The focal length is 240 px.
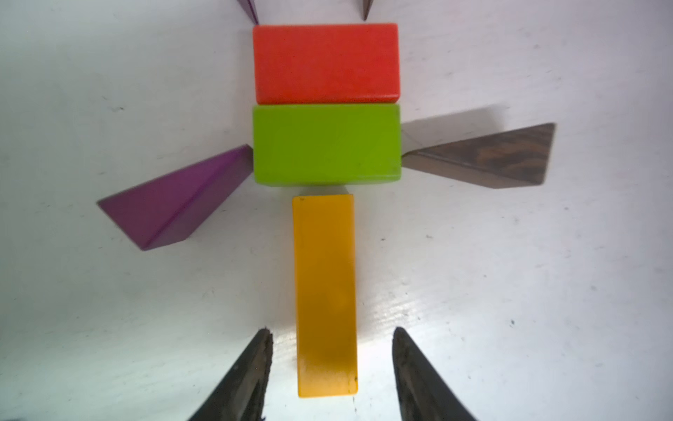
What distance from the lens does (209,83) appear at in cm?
12.2

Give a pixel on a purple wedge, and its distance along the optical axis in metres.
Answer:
(178,202), 0.095 metres

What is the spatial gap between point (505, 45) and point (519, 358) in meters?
0.159

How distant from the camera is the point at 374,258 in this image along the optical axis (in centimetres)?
12.7

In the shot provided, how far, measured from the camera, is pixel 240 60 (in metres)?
0.122

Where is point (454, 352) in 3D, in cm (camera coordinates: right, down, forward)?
(6.7, 7.4, 12.9)

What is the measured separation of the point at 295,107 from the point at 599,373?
0.209 m

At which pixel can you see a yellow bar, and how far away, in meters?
[325, 277], 0.106 meters

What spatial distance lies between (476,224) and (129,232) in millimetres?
163

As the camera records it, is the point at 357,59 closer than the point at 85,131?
Yes

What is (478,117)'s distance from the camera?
0.412 feet

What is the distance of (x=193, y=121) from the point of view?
0.400 feet

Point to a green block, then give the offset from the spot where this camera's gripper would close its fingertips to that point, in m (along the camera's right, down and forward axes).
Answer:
(326, 144), offset (-0.003, -0.074, 0.001)

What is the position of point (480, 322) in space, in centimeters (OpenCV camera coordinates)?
(8.1, 5.9, 12.9)

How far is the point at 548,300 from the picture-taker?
130 mm

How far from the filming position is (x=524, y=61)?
0.126m

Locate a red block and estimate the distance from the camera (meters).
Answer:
[326,63], 0.097 meters

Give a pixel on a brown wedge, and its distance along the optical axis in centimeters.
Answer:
(492, 158), 10.1 centimeters

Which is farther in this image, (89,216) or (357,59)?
(89,216)

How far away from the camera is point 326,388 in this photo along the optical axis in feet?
0.360

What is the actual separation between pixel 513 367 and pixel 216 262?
0.560 feet
